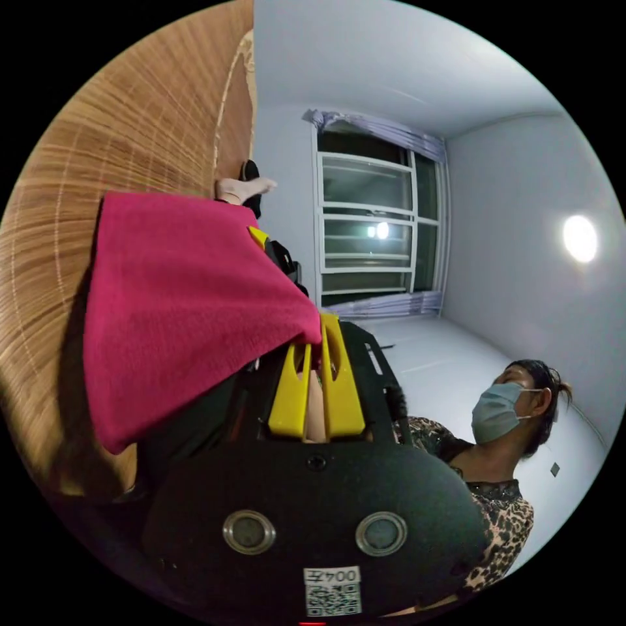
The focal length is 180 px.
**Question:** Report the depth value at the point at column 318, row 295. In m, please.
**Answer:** 2.500m

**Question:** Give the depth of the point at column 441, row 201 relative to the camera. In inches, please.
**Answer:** 86.9in

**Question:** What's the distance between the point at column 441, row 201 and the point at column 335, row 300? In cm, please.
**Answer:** 245.8cm

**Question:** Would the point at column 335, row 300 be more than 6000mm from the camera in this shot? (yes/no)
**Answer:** No

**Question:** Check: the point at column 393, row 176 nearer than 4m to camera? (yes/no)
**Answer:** Yes

